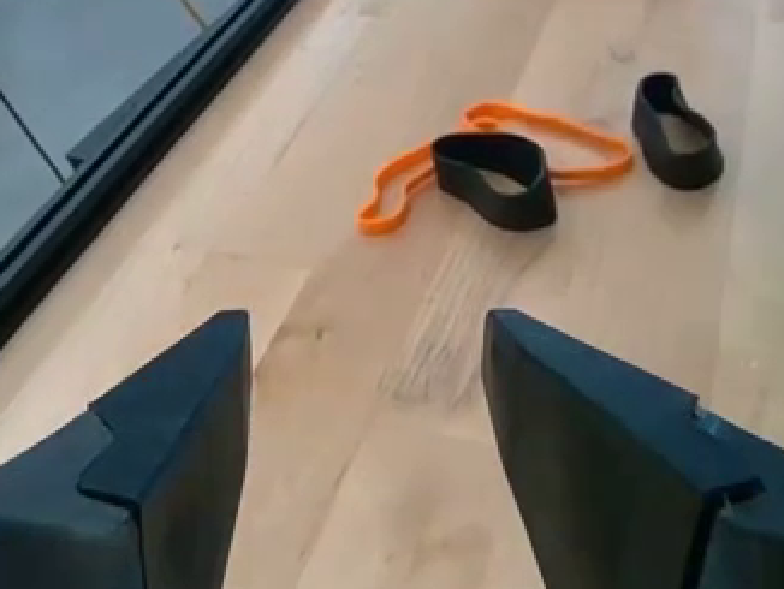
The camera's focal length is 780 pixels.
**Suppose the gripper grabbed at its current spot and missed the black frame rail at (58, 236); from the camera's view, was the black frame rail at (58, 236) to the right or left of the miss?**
left

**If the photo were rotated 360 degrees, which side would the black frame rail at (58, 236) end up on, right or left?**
left

